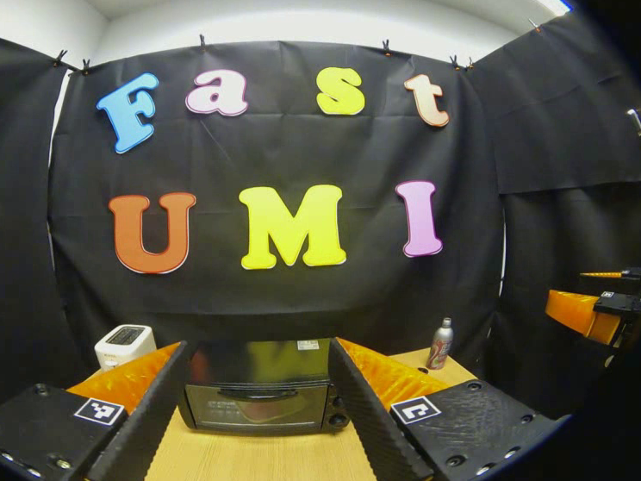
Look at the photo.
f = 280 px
Depth reading at the small metal bottle located at <441, 343>? Report lengths in inches. A rough figure will do. Leave out the unit. 25
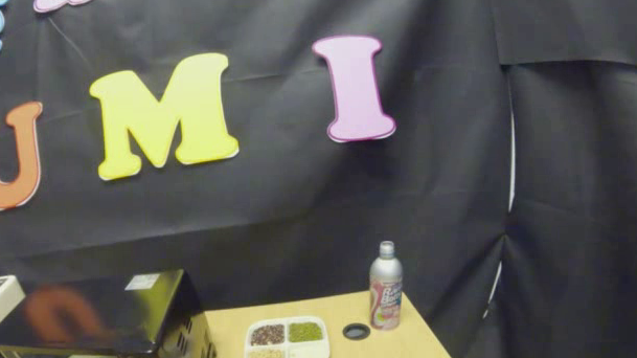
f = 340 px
Depth reading at the oven located at <91, 340>? Report lengths in inches. A rough figure will do. Leave out the unit. 12
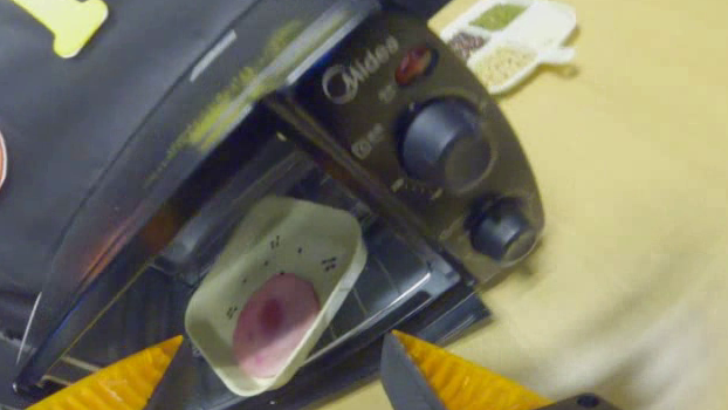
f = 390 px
Depth reading at the electric oven located at <348, 152>? Report lengths in inches. A rough figure will do. Leave out the unit. 5
